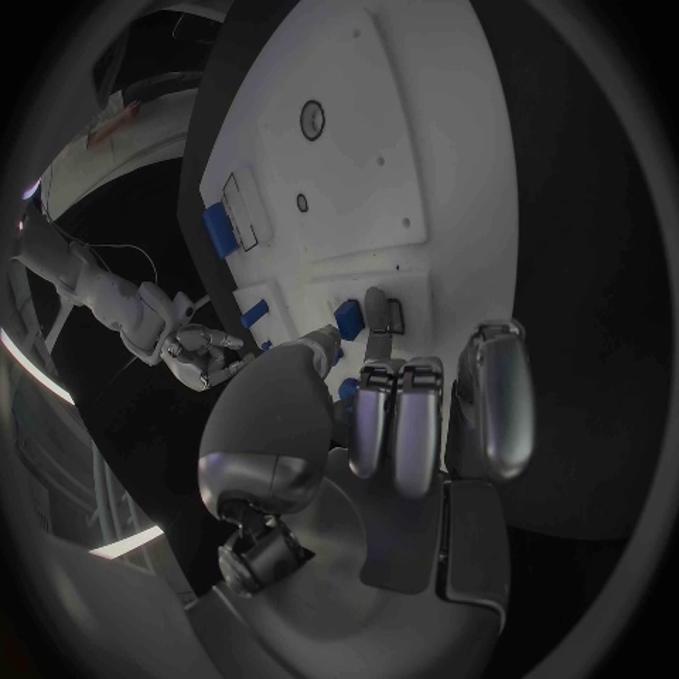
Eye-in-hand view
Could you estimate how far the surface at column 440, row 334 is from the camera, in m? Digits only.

0.127

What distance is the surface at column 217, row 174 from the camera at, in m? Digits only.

0.196

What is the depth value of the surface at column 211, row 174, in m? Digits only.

0.205

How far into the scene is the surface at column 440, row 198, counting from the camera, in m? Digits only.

0.085

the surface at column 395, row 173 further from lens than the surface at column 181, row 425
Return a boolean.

false

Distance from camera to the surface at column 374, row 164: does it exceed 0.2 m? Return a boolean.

false

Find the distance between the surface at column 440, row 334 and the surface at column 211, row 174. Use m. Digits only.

0.337

